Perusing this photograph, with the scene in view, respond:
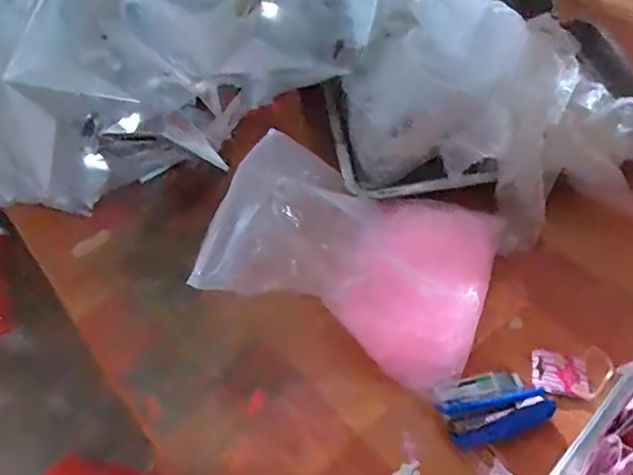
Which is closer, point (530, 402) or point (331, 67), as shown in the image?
point (530, 402)

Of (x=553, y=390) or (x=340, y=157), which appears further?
(x=340, y=157)

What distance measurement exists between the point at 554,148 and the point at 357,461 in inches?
17.67

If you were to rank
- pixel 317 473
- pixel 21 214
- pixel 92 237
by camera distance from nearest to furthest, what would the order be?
pixel 317 473 → pixel 21 214 → pixel 92 237

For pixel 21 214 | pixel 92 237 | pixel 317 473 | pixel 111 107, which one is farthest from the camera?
pixel 92 237

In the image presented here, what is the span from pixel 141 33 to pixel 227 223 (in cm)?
25.6

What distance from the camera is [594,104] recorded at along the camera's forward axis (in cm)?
63.1

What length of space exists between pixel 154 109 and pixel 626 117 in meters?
0.583

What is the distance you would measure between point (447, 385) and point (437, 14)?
1.456 ft

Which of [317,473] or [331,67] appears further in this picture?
[331,67]

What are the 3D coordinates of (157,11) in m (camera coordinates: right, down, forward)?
(-0.182, -0.259, 0.589)

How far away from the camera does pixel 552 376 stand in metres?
0.574

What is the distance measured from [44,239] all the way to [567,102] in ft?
2.335

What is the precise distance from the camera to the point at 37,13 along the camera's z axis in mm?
540

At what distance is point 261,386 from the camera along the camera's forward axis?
0.549 metres

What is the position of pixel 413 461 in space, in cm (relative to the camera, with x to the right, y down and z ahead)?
(10.0, 22.9, 53.2)

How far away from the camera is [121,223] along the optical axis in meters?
0.768

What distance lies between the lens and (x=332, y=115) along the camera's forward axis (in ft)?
2.481

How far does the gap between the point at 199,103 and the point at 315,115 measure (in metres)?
0.170

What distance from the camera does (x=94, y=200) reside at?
724mm

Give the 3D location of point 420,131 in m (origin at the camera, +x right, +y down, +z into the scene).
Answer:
(0.140, -0.142, 0.697)

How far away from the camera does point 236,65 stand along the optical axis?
0.678m

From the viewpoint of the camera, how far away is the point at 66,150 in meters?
0.637
